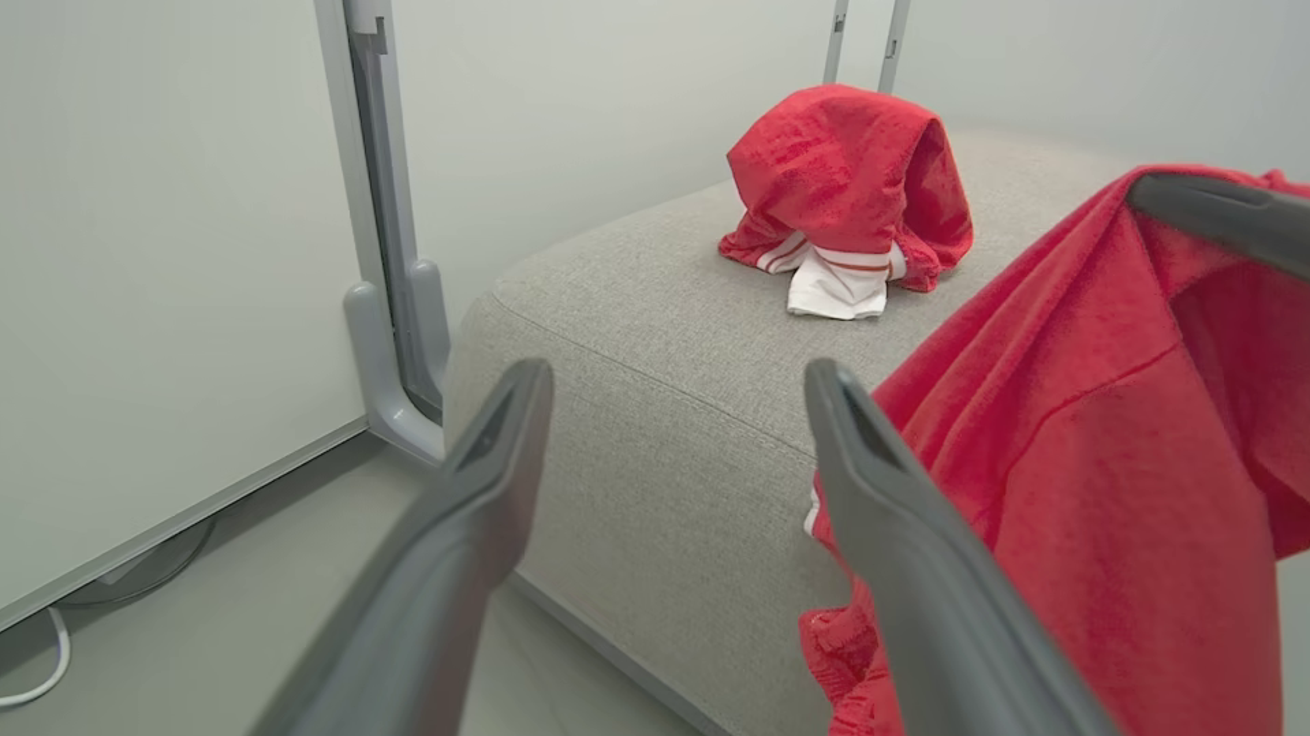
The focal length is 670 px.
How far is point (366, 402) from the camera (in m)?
0.78
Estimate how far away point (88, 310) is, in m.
0.52
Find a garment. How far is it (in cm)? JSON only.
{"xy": [842, 163], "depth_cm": 43.7}
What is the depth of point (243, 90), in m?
0.56
